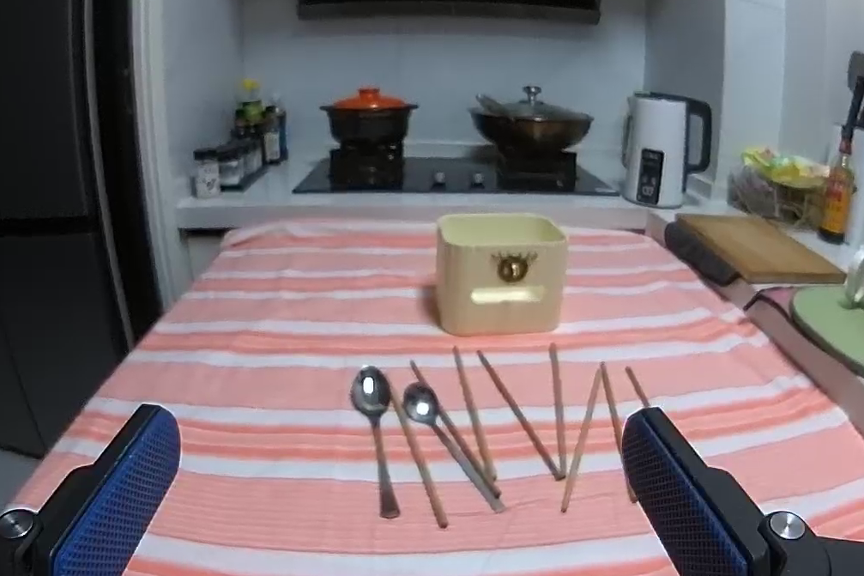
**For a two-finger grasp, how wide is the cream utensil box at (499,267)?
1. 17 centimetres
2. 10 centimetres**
1

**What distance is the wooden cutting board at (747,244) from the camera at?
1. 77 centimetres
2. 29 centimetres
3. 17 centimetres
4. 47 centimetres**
1

